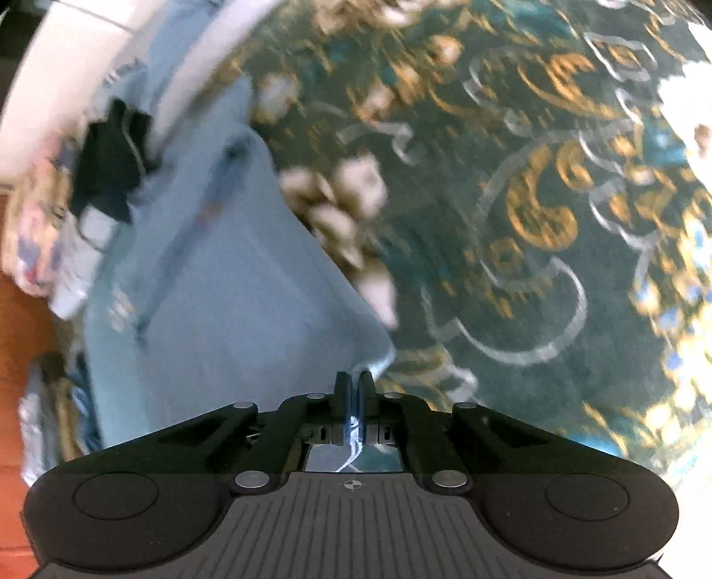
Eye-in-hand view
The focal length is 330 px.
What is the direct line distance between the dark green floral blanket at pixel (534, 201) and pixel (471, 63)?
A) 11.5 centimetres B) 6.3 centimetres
A
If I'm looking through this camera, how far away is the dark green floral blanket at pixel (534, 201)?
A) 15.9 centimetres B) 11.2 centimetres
A
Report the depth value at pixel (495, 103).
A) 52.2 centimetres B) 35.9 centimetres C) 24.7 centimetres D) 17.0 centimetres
D
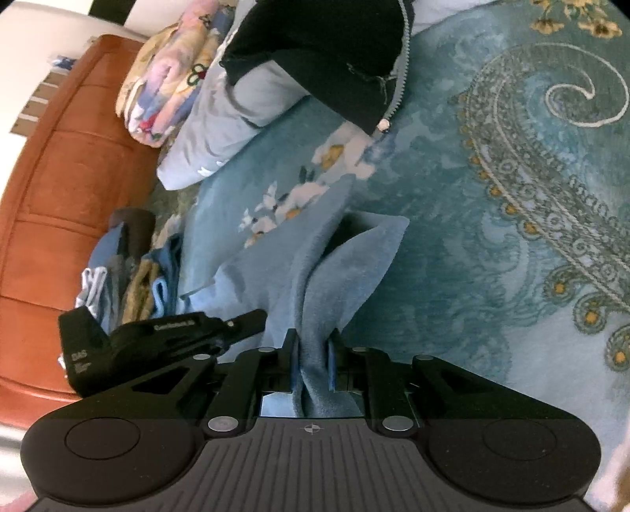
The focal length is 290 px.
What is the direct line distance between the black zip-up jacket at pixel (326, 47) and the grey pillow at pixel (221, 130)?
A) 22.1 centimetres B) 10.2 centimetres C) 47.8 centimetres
A
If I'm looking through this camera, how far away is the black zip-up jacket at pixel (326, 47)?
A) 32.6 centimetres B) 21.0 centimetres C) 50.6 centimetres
B
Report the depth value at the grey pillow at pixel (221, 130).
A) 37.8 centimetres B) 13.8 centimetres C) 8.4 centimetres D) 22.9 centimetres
A
